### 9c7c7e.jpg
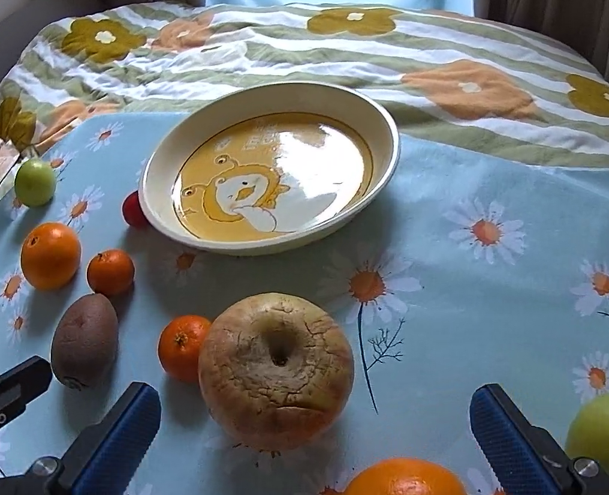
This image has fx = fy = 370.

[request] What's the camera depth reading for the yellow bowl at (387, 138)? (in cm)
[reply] I'd say 26.3 cm.
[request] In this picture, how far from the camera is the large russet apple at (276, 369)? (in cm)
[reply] Maybe 14.4 cm.
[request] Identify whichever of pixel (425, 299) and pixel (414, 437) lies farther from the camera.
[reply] Pixel (425, 299), it's more distant.
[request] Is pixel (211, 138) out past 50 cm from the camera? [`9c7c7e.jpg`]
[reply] No.
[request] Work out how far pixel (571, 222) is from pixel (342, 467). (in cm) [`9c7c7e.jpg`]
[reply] I get 24.5 cm.
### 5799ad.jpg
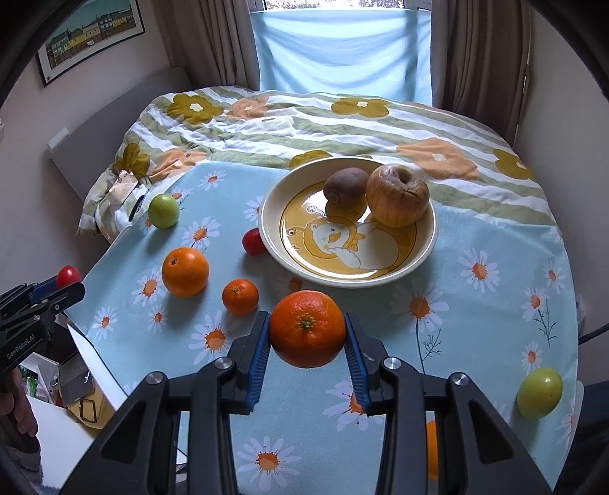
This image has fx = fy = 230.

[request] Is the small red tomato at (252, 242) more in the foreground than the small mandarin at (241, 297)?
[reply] No.
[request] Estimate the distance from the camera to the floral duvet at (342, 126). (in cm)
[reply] About 78.5 cm.
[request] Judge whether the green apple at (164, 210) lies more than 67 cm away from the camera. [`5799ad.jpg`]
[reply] No.
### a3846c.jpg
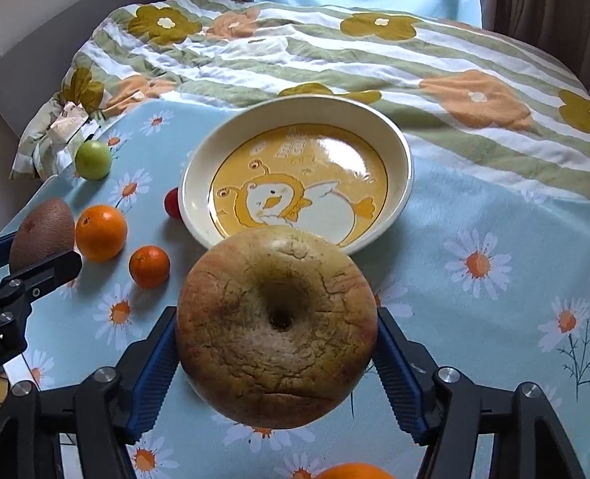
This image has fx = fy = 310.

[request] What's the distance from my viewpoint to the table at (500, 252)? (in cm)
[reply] Approximately 21.5 cm.
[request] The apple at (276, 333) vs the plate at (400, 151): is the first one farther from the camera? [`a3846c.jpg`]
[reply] No.
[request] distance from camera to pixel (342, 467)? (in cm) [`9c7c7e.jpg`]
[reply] About 16.2 cm.
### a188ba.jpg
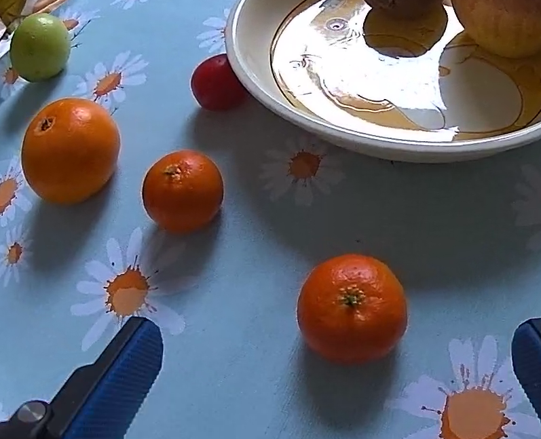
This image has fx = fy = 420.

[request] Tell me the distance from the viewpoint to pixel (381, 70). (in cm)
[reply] Depth: 20.6 cm.
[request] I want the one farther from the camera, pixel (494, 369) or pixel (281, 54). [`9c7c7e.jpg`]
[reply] It would be pixel (281, 54).
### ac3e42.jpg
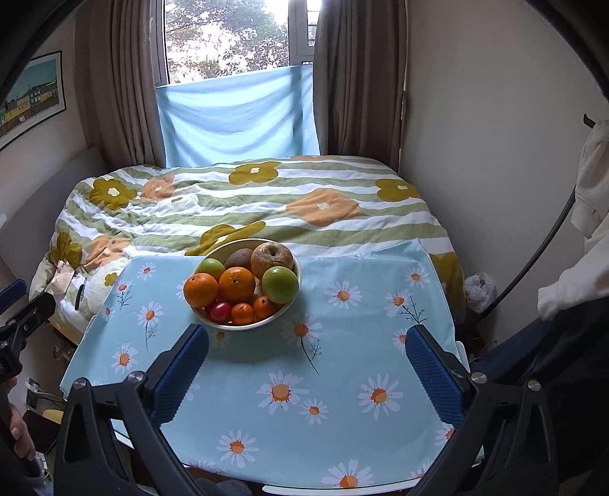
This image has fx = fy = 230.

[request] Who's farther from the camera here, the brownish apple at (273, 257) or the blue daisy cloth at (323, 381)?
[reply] The brownish apple, I'd say.
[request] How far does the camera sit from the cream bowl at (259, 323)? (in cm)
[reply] About 32.1 cm from the camera.
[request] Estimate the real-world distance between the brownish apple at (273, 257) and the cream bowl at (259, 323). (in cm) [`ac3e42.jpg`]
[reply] I'd say 10.7 cm.
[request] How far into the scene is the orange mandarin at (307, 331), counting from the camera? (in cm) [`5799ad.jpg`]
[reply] It's 10.0 cm away.
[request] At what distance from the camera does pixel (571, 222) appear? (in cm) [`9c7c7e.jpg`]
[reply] Maybe 23.4 cm.
